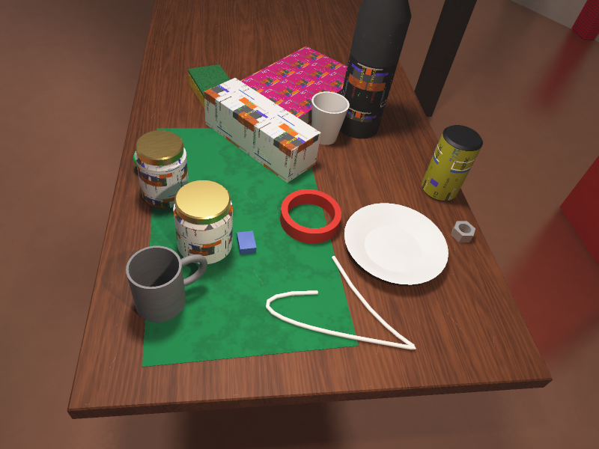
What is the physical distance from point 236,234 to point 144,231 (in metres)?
0.14

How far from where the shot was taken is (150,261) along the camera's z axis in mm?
610

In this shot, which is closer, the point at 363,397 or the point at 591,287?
the point at 363,397

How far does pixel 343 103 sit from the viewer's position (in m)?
0.88

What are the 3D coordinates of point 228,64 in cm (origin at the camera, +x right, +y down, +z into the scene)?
(-15.9, -36.0, 105.2)

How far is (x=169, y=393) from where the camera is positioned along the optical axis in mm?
550

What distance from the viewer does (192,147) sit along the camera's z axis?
0.85m

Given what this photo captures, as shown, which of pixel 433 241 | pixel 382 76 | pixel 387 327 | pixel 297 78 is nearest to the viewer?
pixel 387 327

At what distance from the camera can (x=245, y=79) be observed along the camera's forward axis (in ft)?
3.15

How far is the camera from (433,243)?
0.74 m

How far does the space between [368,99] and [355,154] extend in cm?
10.3

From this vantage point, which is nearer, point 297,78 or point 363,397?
point 363,397

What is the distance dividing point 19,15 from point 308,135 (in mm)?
2279

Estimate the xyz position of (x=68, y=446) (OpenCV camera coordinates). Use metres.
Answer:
(-0.531, 0.510, 1.074)

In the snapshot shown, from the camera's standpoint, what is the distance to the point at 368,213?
2.505 ft

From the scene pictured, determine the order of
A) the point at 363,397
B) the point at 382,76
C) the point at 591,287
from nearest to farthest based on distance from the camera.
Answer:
the point at 363,397, the point at 382,76, the point at 591,287

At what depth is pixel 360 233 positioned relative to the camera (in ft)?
2.44

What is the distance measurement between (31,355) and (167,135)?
848 millimetres

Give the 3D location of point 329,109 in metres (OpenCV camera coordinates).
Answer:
(0.058, -0.221, 0.899)

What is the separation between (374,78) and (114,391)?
0.64 meters

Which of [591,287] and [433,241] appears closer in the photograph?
[433,241]

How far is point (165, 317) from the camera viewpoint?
0.60 m

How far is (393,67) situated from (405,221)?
0.28 metres
